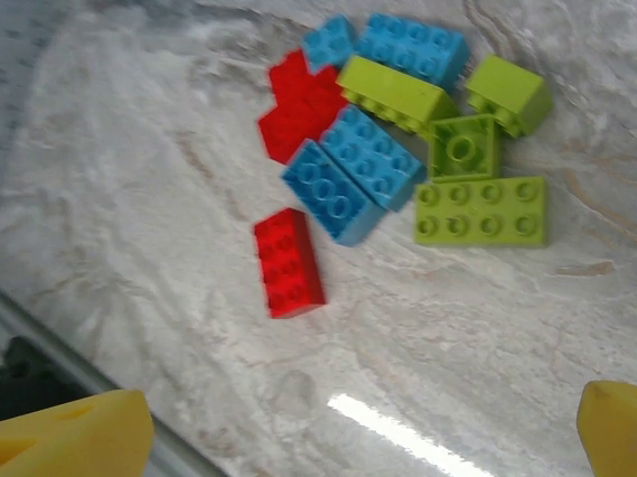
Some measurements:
**Swiping the red lego at x=289, y=269 away from the gripper: right or left, from the camera's view?**
Left

**To help a person at the camera spot the red lego at x=289, y=269, should I tell them it's right or left of the lime green brick at x=494, y=212?**
Left

